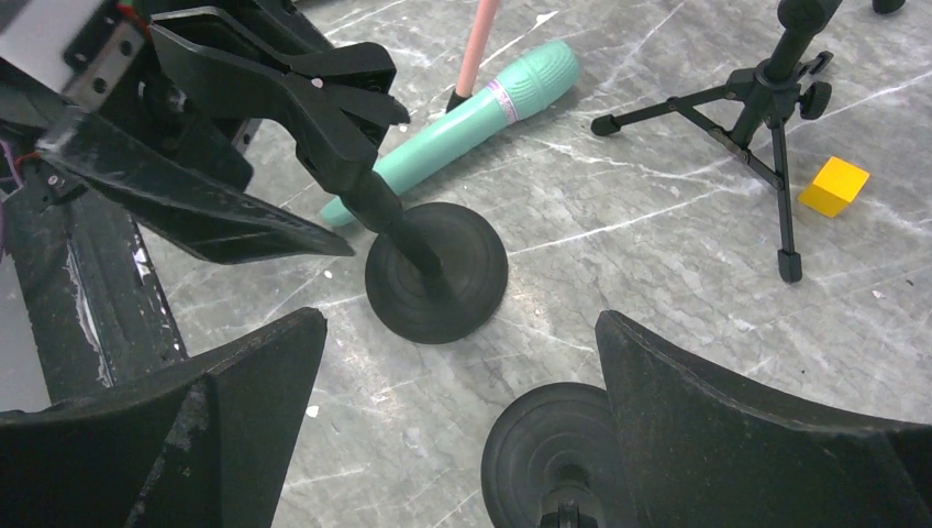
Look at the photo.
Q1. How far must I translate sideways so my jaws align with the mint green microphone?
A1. Right by 5.4 cm

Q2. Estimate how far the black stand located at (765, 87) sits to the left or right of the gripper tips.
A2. Right by 17.3 cm

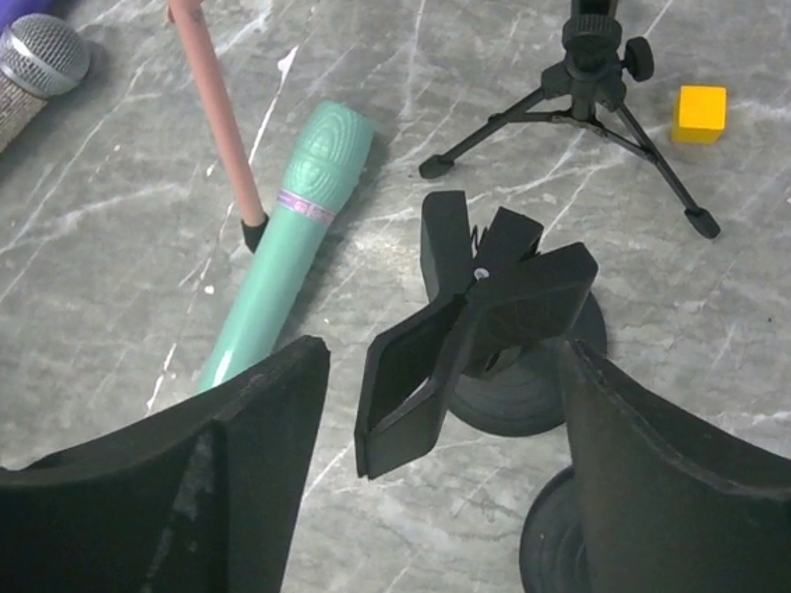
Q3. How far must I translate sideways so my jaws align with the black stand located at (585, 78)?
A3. Right by 6.4 cm

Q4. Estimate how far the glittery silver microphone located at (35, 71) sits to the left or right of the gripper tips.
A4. Left by 27.9 cm

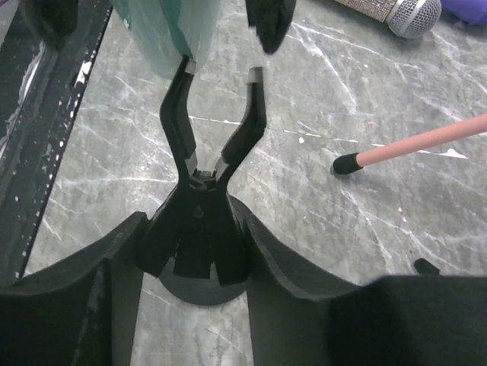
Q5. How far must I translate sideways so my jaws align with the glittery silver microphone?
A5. Right by 23.0 cm

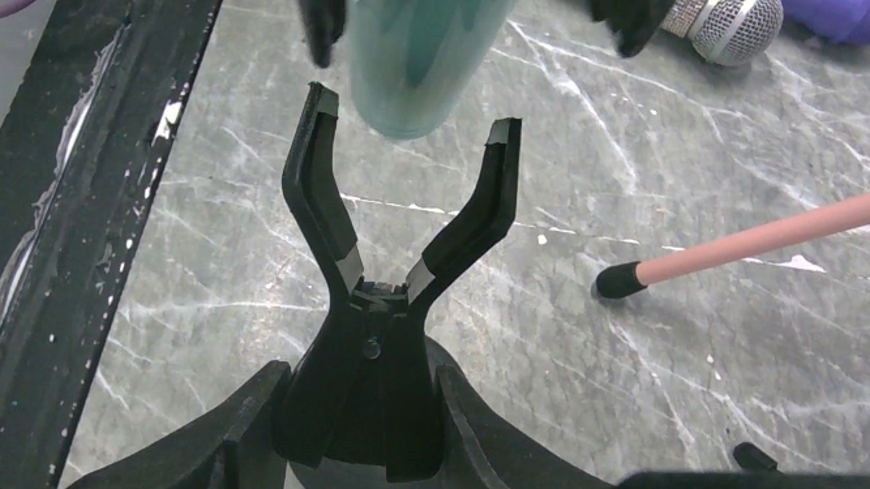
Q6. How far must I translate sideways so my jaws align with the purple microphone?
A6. Right by 32.5 cm

